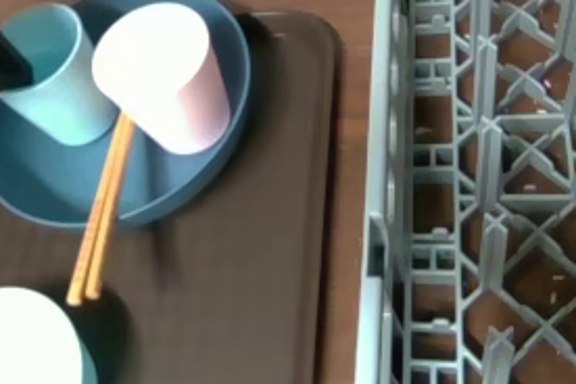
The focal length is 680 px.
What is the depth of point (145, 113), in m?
0.416
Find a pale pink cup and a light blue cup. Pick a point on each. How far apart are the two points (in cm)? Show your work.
Pale pink cup: at (155, 63), depth ≈ 42.7 cm
Light blue cup: at (63, 105), depth ≈ 45.2 cm
Difference across the image ≈ 7.0 cm
Depth difference = 45.2 - 42.7 = 2.5 cm
Straight-line distance = √(difference across the image² + depth difference²) = √(7.0² + 2.5²) = 7.4 cm
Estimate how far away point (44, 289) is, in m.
0.456
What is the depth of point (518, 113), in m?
0.425
